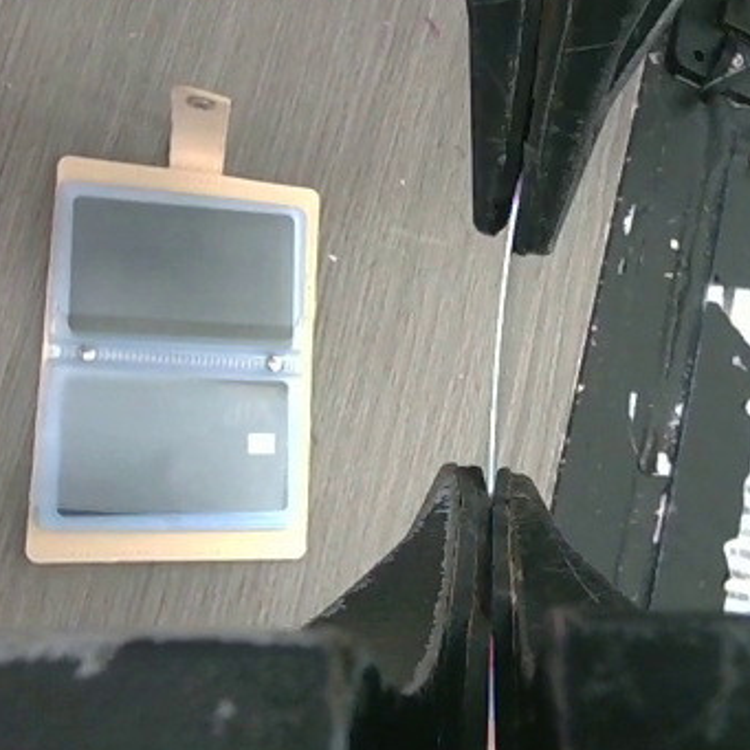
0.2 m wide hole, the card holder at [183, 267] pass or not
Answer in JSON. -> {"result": true}
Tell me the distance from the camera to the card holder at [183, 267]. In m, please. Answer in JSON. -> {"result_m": 0.353}
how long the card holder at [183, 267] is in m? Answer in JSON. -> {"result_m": 0.183}
